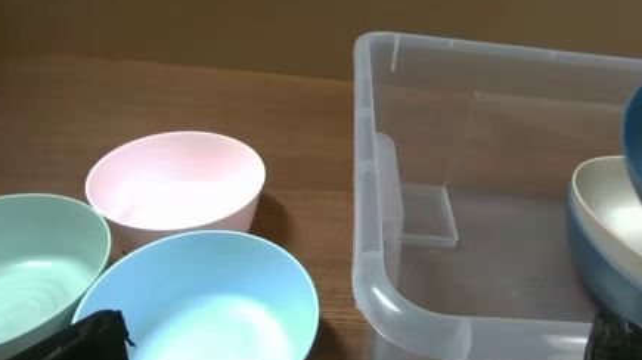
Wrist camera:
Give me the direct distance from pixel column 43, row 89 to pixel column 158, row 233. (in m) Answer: about 0.347 meters
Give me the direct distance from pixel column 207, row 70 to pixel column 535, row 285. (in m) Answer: about 0.457 meters
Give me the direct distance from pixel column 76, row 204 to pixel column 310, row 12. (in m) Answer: about 0.365 meters
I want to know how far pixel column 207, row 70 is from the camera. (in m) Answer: about 0.609 meters
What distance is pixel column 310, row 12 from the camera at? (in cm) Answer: about 56.6 centimeters
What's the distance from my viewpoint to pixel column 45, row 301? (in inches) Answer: about 12.0 inches
